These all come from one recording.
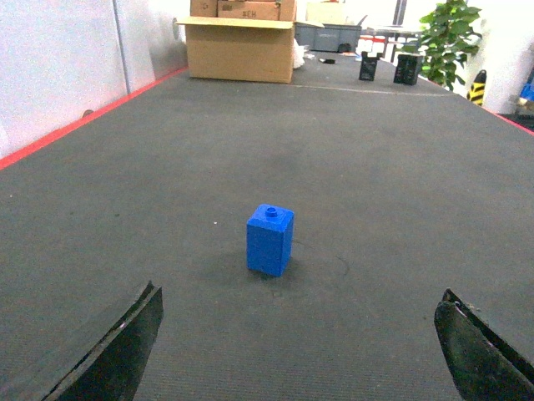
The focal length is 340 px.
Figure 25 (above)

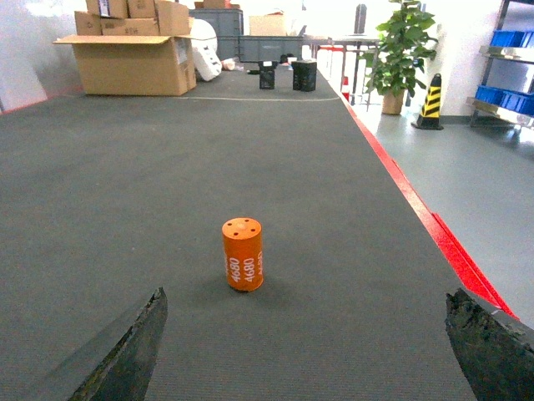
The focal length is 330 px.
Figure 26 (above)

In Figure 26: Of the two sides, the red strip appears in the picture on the right.
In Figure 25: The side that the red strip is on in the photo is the left.
